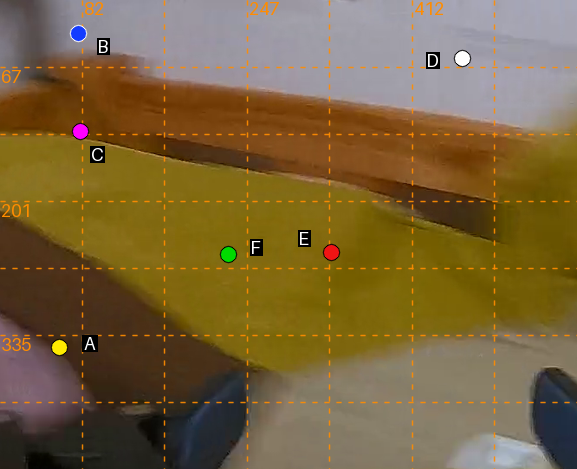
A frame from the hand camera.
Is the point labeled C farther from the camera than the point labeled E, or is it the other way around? the point labeled C
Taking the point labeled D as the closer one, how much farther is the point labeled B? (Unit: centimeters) 28.9 centimeters
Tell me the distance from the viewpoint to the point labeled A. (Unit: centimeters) 36.8 centimeters
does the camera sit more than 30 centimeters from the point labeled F yes
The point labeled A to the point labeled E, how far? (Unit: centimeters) 19.9 centimeters
